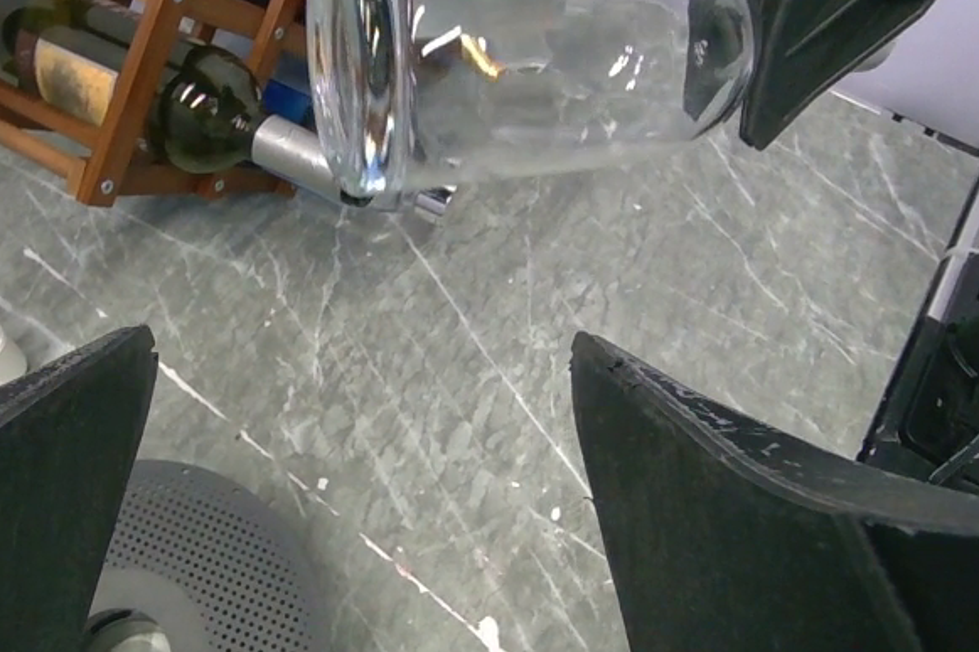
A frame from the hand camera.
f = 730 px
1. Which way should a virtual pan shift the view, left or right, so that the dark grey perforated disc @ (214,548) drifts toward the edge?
right
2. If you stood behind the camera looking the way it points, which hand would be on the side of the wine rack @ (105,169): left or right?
left
